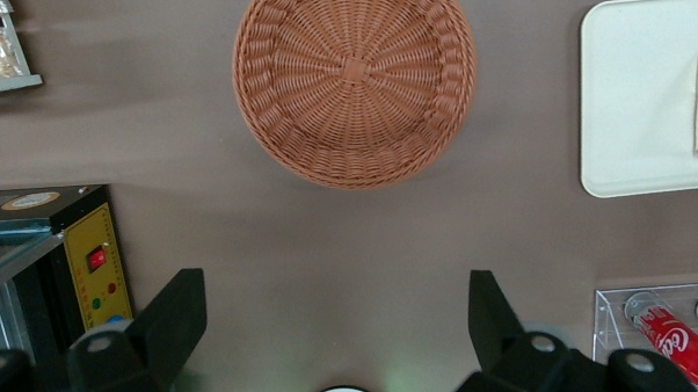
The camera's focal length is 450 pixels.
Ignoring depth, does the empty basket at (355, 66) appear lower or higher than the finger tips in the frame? higher
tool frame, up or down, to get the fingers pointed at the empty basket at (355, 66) up
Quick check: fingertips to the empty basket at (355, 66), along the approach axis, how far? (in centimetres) 43.2 centimetres
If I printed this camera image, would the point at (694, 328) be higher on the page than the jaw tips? no
